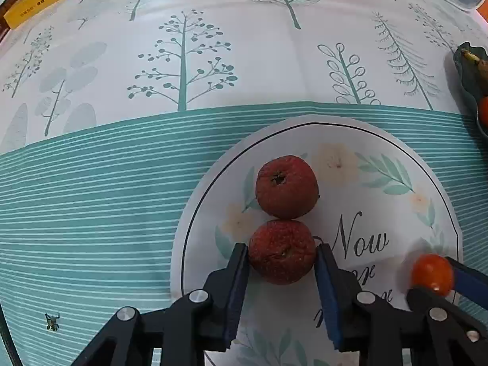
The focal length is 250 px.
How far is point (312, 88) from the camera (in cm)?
16.6
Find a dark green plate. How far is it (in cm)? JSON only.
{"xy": [468, 76], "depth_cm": 17.7}
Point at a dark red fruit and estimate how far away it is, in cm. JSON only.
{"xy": [287, 190], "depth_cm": 11.4}
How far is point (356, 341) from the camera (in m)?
0.065
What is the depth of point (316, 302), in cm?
12.6
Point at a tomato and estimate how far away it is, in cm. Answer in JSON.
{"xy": [433, 272], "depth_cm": 11.2}
